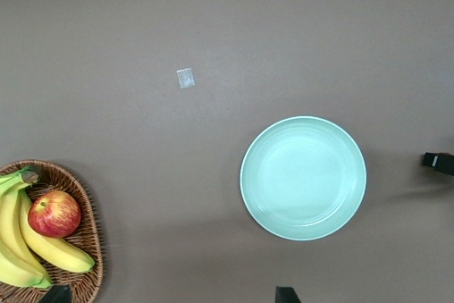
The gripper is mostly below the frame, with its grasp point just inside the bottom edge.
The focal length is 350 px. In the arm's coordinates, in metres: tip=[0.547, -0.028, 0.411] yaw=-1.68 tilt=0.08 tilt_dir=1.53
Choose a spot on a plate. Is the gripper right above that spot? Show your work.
Plate: pixel (303, 179)
Where the gripper would land: (209, 176)
Error right in the picture ≈ 0.153 m
Error up in the picture ≈ -0.004 m
Picture right, in the arm's axes = (cos(yaw), sin(yaw)) = (cos(-1.68), sin(-1.68)) = (-0.109, -0.994)
Picture up, in the arm's axes = (-sin(yaw), cos(yaw)) = (0.994, -0.109)
Move = error right · picture right + error up · picture up = 0.153 · (-0.109, -0.994) + (-0.004) · (0.994, -0.109) = (-0.021, -0.152) m
New position = tip + move = (0.547, -0.028) + (-0.021, -0.152) = (0.526, -0.180) m
Length of the move = √((-0.021)² + (-0.152)²) = 0.153 m
Lined up (within 0.02 m)? 0.153 ≥ 0.02, so no
